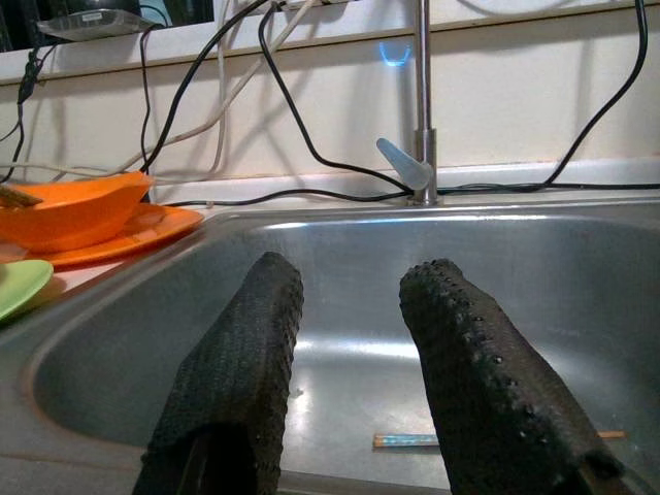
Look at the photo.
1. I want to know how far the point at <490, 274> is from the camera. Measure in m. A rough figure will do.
Approx. 0.45 m.
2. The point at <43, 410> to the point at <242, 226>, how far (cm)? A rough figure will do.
Approx. 30 cm.
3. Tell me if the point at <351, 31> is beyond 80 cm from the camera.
Nope.
